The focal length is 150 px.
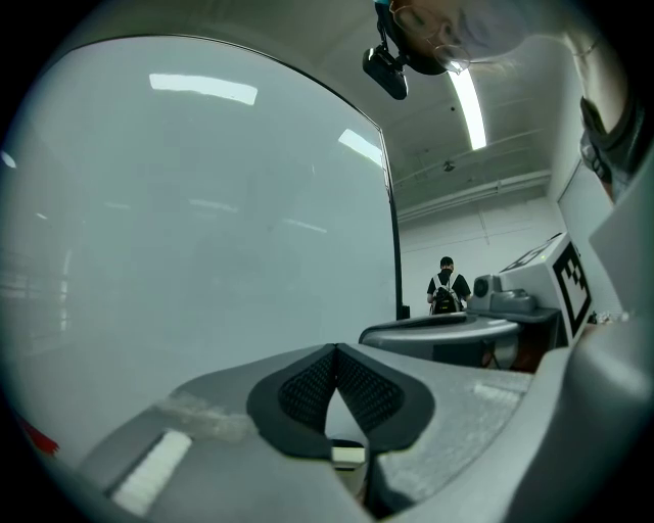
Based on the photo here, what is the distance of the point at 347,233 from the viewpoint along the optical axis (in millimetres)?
242

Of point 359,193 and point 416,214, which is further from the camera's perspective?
point 416,214

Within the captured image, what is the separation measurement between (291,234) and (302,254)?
0.029 m

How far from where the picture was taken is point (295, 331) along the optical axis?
0.574ft

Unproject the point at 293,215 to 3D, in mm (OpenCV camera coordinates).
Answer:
(-45, -63, 191)

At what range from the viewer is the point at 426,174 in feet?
8.171

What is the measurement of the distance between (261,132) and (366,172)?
216mm

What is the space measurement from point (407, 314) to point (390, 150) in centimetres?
347.7

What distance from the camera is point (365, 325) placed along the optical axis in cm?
24.2

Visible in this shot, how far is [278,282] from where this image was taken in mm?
171

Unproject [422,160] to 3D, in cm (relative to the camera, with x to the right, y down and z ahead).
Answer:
(188.7, -209.4, 249.5)

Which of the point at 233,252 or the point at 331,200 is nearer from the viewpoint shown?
the point at 233,252

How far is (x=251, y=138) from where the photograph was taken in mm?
163

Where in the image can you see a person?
[444,287]

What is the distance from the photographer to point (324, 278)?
207mm

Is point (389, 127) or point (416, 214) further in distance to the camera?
point (416, 214)

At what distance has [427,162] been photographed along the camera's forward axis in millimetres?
2446

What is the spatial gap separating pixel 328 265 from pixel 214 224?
5.82 inches
